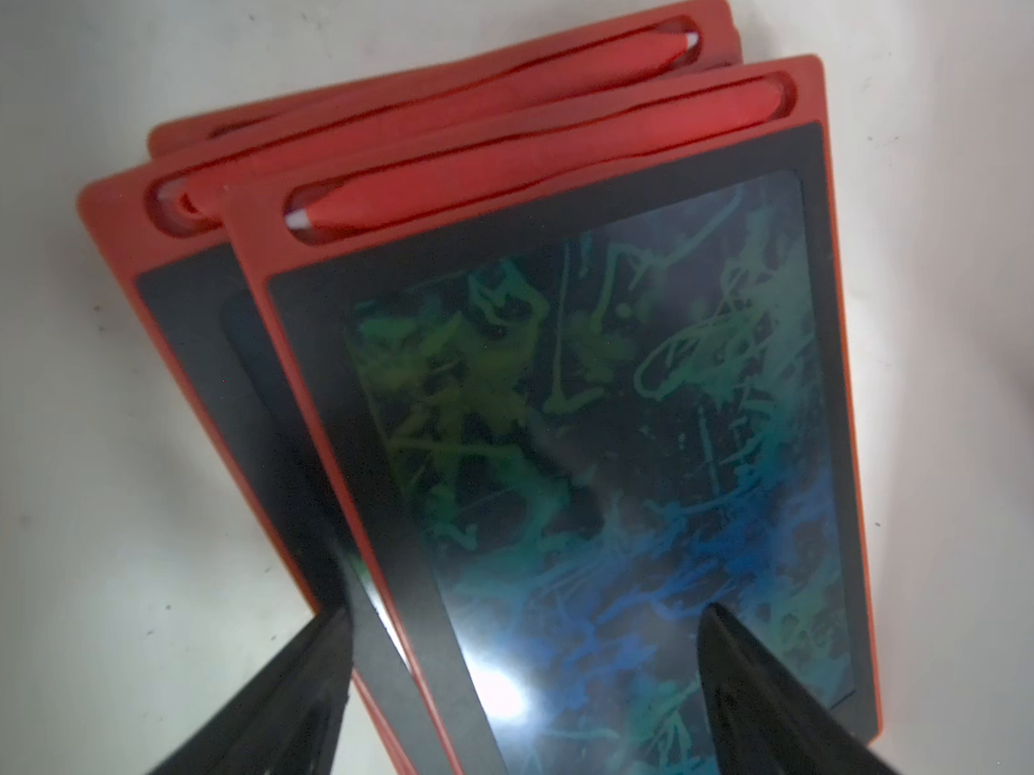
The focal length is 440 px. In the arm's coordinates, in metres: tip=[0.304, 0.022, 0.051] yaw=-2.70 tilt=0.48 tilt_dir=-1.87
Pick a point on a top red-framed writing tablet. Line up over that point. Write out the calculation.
Top red-framed writing tablet: at (591, 436)
Spot straight below the gripper: (515, 594)
Offset right in the image ≈ 0.018 m
Offset up in the image ≈ 0.037 m
Image right, in the arm's axes = (cos(yaw), sin(yaw)) = (cos(-2.70), sin(-2.70)) = (-0.904, -0.427)
Image up, in the arm's axes = (-sin(yaw), cos(yaw)) = (0.427, -0.904)
Move = offset right × image right + offset up × image up = 0.018 × (-0.904, -0.427) + 0.037 × (0.427, -0.904) = (0.000, -0.041) m
Goal = tip + move = (0.304, 0.022) + (0.000, -0.041) = (0.304, -0.019) m
Distance to move = √(0.000² + (-0.041)²) = 0.041 m
Lined up before the move (within 0.02 m)? 0.041 ≥ 0.02, so no
